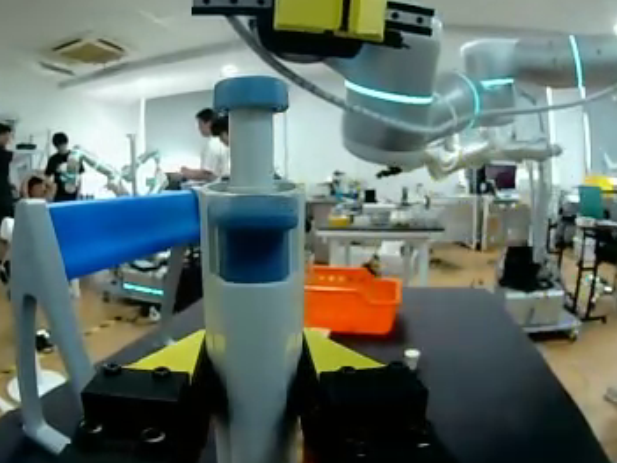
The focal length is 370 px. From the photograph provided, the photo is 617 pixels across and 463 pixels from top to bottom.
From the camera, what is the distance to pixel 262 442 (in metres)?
0.10

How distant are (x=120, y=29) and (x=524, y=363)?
404.6cm

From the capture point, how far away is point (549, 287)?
2101 mm

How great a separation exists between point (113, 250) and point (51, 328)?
4.05 inches

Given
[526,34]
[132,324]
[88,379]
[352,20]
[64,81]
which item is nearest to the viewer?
[352,20]

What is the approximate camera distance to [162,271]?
2714mm

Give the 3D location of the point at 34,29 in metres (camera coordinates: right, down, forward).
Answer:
(-2.637, -1.960, 2.516)

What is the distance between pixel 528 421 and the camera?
358 millimetres

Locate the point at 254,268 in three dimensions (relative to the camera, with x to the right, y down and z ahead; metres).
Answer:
(-0.013, 0.009, 0.092)

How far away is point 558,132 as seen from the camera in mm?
4769

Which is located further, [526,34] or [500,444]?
[526,34]

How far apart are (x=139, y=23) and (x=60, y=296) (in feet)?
12.25

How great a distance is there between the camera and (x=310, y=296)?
668mm

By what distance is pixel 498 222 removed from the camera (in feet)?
15.37

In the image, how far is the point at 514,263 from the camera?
7.453 feet

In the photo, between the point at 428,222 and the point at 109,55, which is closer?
the point at 428,222

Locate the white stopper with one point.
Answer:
(413, 360)

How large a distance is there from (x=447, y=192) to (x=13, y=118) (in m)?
6.12

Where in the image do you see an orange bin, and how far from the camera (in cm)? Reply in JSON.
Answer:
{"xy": [354, 300], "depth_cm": 65.1}
